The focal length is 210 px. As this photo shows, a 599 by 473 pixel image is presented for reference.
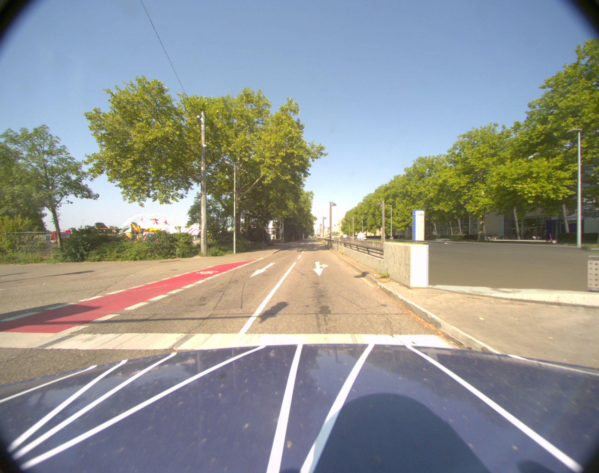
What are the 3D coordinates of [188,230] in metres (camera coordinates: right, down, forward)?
(-10.62, -0.78, 19.93)

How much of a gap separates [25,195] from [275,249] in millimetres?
19809

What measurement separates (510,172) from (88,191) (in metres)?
33.5

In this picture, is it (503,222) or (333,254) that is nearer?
(333,254)

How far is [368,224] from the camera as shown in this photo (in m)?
77.6

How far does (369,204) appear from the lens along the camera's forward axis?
76309mm

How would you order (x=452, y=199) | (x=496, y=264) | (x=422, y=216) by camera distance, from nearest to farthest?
(x=496, y=264)
(x=452, y=199)
(x=422, y=216)

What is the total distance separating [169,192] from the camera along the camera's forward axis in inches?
653

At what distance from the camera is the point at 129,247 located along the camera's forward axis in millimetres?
14586

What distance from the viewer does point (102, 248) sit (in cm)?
1423

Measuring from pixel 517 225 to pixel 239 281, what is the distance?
180 feet

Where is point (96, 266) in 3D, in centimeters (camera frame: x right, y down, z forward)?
(-1253, 168, 1292)

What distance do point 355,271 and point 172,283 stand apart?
755 centimetres

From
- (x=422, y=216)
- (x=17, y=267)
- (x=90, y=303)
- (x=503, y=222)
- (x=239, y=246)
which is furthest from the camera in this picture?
(x=503, y=222)

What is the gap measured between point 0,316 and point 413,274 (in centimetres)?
967

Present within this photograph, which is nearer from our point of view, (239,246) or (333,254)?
(333,254)

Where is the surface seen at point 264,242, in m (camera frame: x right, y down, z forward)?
(-4.88, 0.44, 28.18)

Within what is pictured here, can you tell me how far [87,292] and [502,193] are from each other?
98.7 feet

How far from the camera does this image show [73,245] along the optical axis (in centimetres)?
1375

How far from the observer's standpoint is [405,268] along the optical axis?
17.0ft

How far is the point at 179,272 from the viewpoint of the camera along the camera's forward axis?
36.8 ft

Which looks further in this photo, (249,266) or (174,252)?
(174,252)

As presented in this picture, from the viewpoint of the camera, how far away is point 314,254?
19.8 metres
